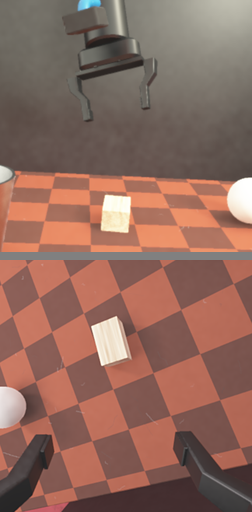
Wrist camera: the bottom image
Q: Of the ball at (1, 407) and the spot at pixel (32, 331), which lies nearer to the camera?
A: ball at (1, 407)
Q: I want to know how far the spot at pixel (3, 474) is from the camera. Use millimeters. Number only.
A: 278
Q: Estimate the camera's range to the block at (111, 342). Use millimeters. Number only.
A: 203
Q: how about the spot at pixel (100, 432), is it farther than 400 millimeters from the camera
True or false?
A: False.
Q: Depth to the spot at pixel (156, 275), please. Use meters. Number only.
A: 0.214
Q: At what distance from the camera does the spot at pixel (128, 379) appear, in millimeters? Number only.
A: 226
